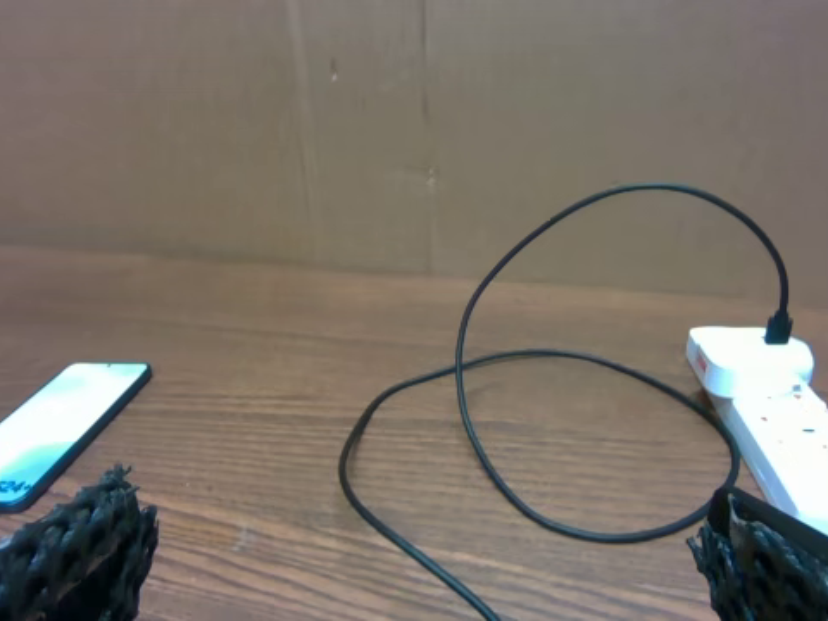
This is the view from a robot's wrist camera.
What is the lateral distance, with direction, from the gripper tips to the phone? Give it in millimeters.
Left: 282 mm.
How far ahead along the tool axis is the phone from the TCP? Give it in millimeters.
About 215 mm.
